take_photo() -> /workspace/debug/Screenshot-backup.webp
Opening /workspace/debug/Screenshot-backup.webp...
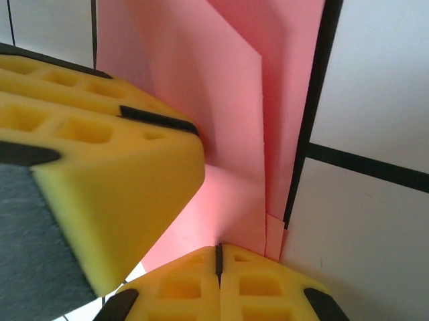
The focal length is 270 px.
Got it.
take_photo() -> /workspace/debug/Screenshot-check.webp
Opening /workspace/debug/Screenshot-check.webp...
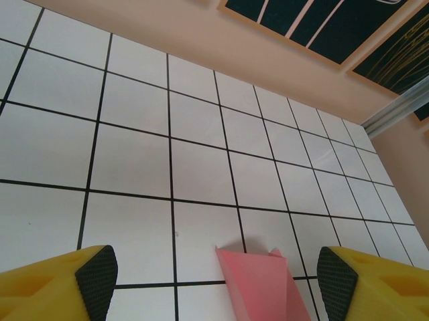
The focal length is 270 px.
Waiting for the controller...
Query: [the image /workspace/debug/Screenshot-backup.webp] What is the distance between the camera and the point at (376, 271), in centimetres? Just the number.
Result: 6.4
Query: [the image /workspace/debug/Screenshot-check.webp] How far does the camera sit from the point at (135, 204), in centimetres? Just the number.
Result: 30.9
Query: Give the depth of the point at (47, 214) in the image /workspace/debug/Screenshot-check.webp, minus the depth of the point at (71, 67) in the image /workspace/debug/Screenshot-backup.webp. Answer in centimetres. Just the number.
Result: 17.8
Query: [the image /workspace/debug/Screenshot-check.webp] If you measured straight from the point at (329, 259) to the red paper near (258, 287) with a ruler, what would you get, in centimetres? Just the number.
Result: 26.8
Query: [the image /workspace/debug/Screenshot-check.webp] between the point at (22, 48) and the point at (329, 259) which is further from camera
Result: point at (22, 48)
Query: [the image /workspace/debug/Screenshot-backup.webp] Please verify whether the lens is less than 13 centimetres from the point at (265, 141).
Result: Yes
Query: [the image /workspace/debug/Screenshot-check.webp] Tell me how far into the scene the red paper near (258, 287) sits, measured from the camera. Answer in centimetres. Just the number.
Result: 32.2
